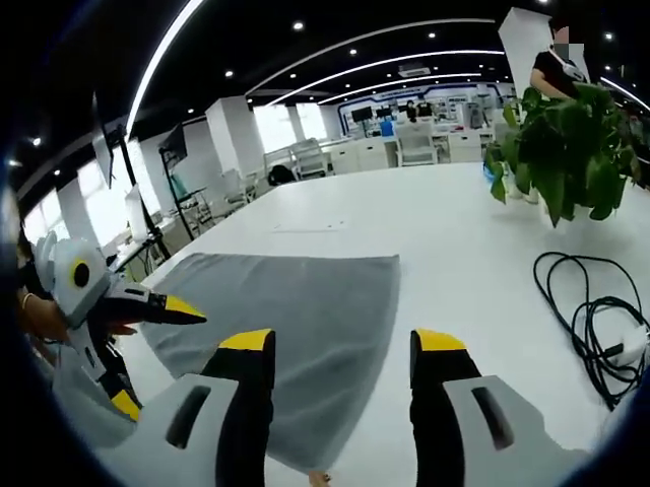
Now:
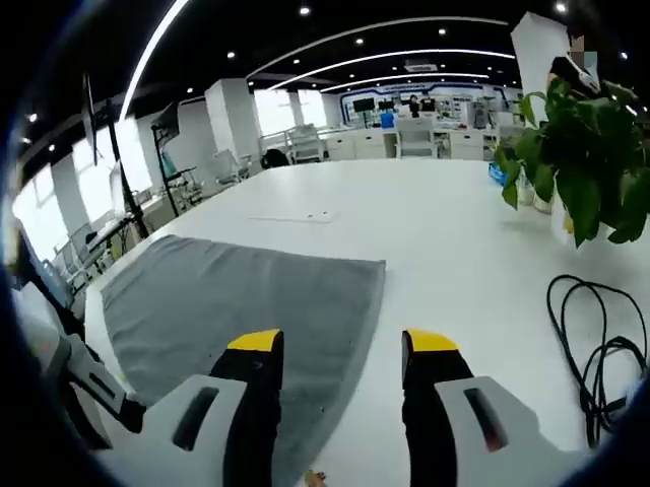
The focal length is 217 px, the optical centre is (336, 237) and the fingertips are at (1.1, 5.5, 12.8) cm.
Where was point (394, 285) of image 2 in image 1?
[407, 274]
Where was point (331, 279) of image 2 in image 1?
[353, 275]
